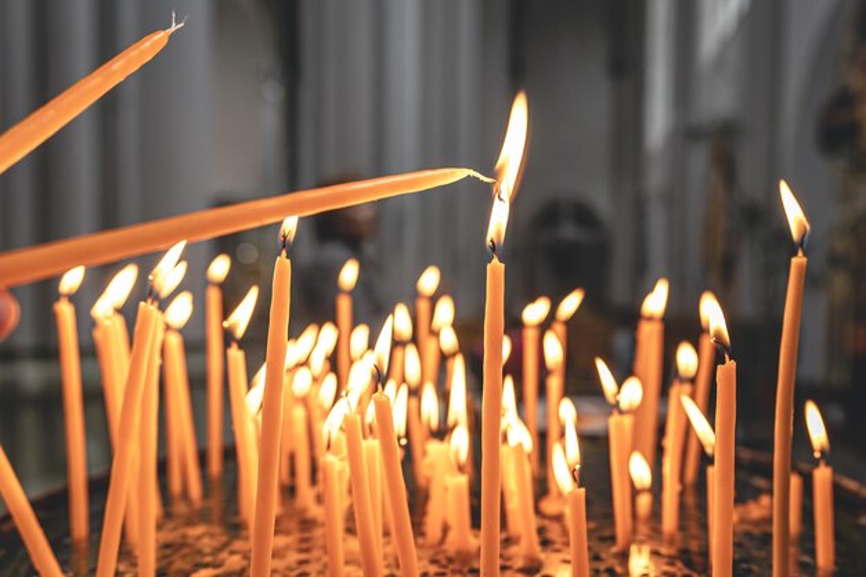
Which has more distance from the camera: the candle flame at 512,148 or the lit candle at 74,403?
the lit candle
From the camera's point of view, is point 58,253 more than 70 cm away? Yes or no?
no
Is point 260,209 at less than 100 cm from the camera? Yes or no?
yes
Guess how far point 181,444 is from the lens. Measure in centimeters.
82.6 cm
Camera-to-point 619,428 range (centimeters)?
70.3 cm
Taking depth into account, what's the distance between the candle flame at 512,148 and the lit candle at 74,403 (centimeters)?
31.7 cm
